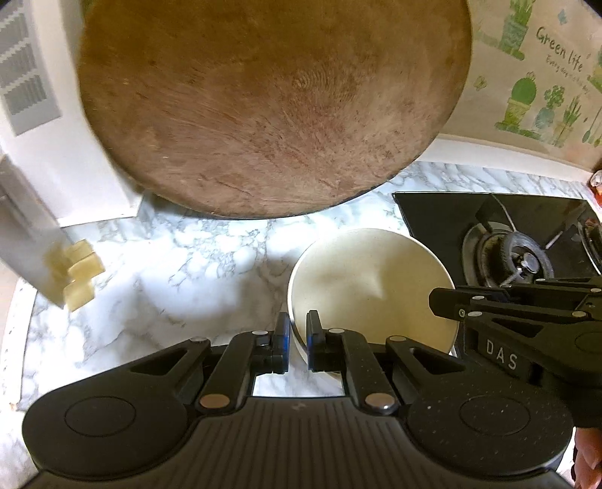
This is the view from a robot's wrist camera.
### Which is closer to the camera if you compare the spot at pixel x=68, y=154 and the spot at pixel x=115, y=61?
The spot at pixel x=115, y=61

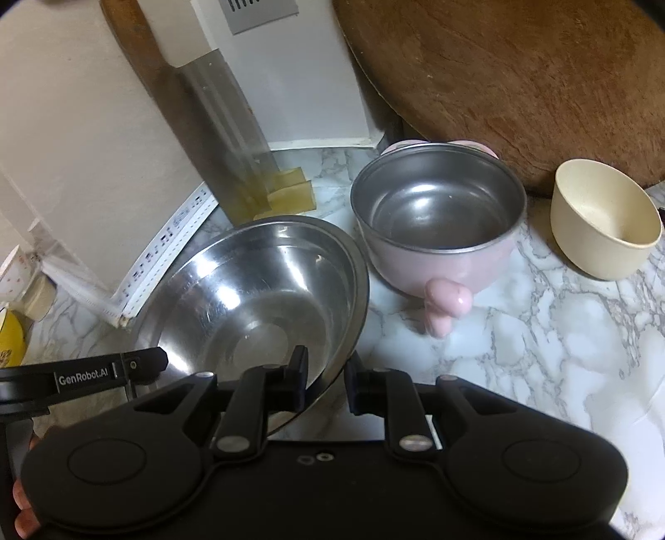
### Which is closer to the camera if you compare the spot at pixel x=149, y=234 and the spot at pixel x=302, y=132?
The spot at pixel x=149, y=234

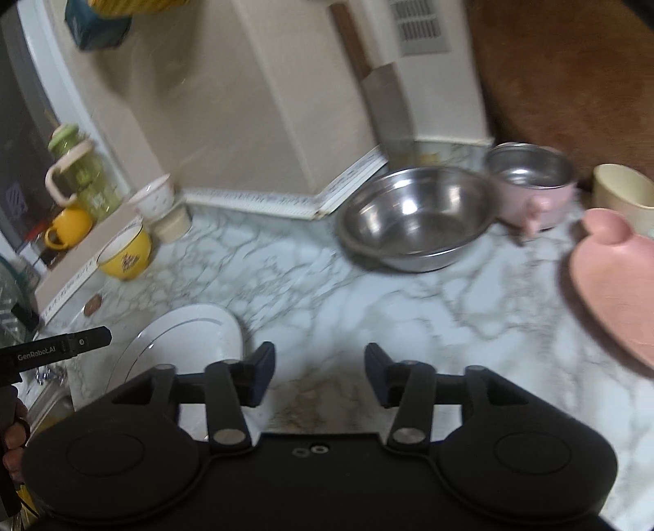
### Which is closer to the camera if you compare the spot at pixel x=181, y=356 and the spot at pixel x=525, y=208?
The spot at pixel x=525, y=208

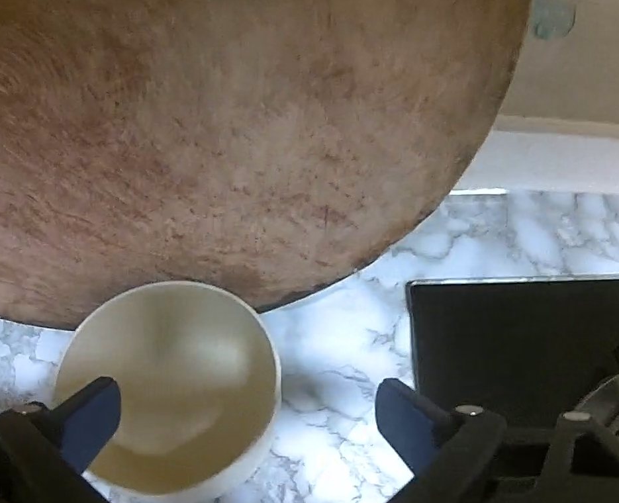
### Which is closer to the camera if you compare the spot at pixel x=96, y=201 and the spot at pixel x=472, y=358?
The spot at pixel x=96, y=201

